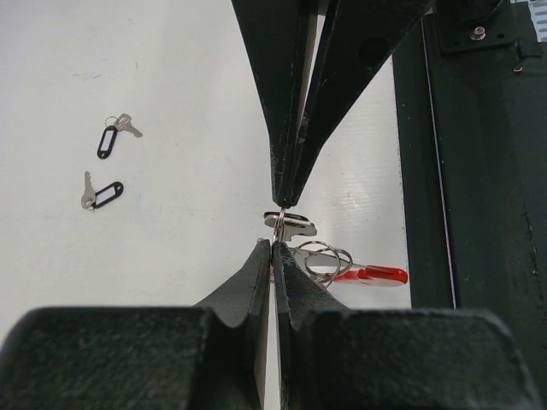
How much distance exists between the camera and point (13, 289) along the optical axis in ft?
1.36

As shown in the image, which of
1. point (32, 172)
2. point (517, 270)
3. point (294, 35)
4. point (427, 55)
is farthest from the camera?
point (32, 172)

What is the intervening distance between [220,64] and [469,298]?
38.8 centimetres

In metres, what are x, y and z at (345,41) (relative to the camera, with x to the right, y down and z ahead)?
(0.018, -0.044, 0.086)

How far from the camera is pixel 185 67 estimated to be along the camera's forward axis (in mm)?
451

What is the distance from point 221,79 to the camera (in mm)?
427

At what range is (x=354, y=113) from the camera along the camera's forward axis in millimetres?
364

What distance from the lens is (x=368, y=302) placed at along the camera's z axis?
0.30m

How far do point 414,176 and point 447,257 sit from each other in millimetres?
84

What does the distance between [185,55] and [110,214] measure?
0.24 metres

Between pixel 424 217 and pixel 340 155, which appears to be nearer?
pixel 424 217

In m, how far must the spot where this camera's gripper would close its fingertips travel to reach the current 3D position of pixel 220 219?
0.23

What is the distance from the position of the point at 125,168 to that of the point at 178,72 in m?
0.15

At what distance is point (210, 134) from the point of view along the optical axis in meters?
0.41

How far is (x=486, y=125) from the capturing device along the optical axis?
320mm

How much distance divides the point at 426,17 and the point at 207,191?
31.7cm

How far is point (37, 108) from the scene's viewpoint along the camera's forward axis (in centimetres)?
50.7

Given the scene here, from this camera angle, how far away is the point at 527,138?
1.003ft

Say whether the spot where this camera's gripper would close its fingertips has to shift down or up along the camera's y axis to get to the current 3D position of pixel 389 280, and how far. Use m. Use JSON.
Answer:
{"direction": "down", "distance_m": 0.024}

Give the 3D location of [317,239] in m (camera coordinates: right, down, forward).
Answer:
(0.042, 0.029, 0.332)

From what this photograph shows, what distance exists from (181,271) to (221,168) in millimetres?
123

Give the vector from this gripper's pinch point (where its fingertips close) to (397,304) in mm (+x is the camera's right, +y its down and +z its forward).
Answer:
(111, 67, 147)

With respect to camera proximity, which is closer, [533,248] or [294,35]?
[294,35]

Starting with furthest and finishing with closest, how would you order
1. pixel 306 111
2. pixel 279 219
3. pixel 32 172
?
1. pixel 32 172
2. pixel 279 219
3. pixel 306 111

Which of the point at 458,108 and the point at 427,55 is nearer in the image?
the point at 458,108

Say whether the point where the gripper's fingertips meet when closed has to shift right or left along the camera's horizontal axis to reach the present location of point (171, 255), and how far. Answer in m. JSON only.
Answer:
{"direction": "left", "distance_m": 0.113}

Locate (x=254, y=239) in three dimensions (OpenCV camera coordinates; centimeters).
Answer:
(-2.2, 3.0, 35.1)
